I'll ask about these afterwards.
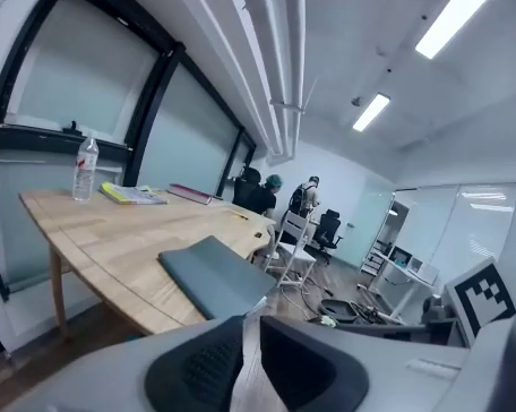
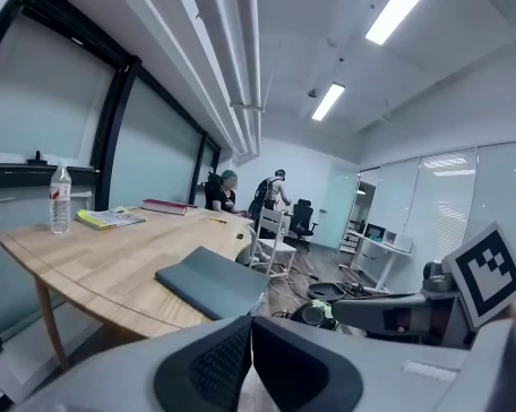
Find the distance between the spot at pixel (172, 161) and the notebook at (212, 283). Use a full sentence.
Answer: The 3D distance between the spot at pixel (172, 161) and the notebook at (212, 283) comes to 2.01 metres.
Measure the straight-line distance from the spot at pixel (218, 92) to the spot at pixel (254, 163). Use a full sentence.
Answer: distance from the spot at pixel (218, 92) to the spot at pixel (254, 163) is roughly 2.72 metres
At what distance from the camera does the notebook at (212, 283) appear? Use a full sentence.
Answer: Along the camera's viewing axis, the notebook at (212, 283) is 0.33 metres out.
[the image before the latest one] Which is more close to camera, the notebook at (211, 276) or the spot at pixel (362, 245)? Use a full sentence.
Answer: Of the notebook at (211, 276) and the spot at pixel (362, 245), the shallower in depth is the notebook at (211, 276).
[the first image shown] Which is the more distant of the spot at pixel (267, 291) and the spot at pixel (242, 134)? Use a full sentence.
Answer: Looking at the spot at pixel (267, 291) and the spot at pixel (242, 134), the one further back is the spot at pixel (242, 134).
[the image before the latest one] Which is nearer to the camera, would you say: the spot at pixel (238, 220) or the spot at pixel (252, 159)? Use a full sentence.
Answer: When the spot at pixel (238, 220) and the spot at pixel (252, 159) are compared by distance to the camera, the closer is the spot at pixel (238, 220).
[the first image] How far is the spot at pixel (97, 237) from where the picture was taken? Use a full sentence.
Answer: The camera depth at the spot at pixel (97, 237) is 0.29 metres.
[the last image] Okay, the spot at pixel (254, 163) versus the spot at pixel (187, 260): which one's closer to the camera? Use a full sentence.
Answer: Between the spot at pixel (254, 163) and the spot at pixel (187, 260), the one closer to the camera is the spot at pixel (187, 260).
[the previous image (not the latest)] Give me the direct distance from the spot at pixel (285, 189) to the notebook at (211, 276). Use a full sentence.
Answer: The actual distance between the spot at pixel (285, 189) and the notebook at (211, 276) is close to 4.18 metres.
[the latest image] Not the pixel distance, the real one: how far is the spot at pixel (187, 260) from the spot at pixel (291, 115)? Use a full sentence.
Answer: Measured point to point, the spot at pixel (187, 260) and the spot at pixel (291, 115) are 4.92 metres apart.
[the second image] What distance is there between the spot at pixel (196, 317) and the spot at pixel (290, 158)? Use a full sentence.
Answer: The distance from the spot at pixel (196, 317) to the spot at pixel (290, 158) is 4.56 metres.
